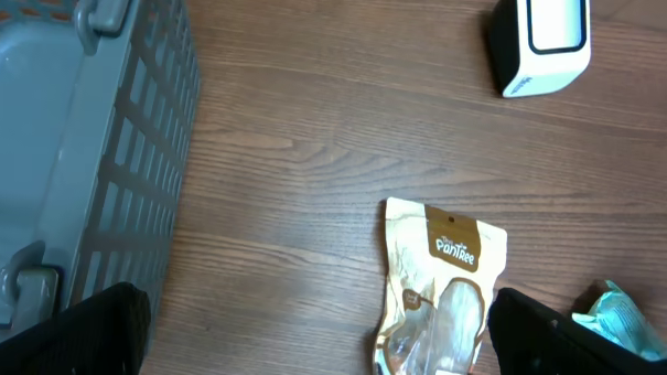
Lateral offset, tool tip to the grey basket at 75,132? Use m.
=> Probably 0.103 m to the left.
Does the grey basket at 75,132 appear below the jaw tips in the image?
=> No.
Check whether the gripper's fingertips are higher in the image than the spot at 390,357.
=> Yes.
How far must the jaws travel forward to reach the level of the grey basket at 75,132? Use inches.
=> Estimated 2.9 in.
